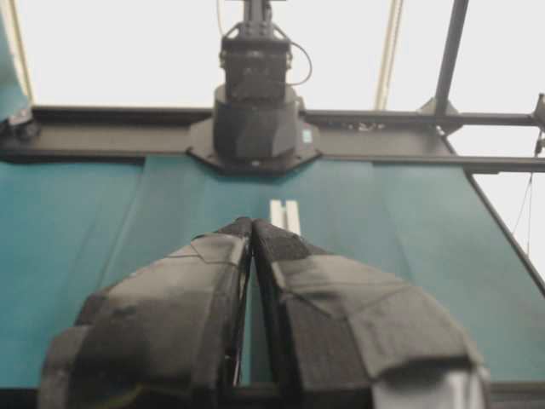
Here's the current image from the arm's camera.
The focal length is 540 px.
Let me know the depth of the point at (x=147, y=13). (in mm) Answer in a sentence.
Answer:
The depth of the point at (x=147, y=13) is 1194 mm.
For this image, determine the depth of the point at (x=151, y=226). (in mm) Answer in a sentence.
Answer:
The depth of the point at (x=151, y=226) is 660 mm.
Of the point at (x=390, y=216) and the point at (x=529, y=170), which sits deeper in the scene? Answer in a sentence.
Answer:
Between the point at (x=390, y=216) and the point at (x=529, y=170), the object deeper in the scene is the point at (x=529, y=170).
distance from camera to the point at (x=175, y=83) in mm? Answer in a sentence.
Answer:
The camera is separated from the point at (x=175, y=83) by 1279 mm.
What is the depth value of the point at (x=363, y=177) in mm? Answer in a sentence.
Answer:
Looking through the camera, the point at (x=363, y=177) is about 775 mm away.
the depth at the point at (x=174, y=161) in mm? Answer in a sentence.
Answer:
Measured from the camera, the point at (x=174, y=161) is 807 mm away.
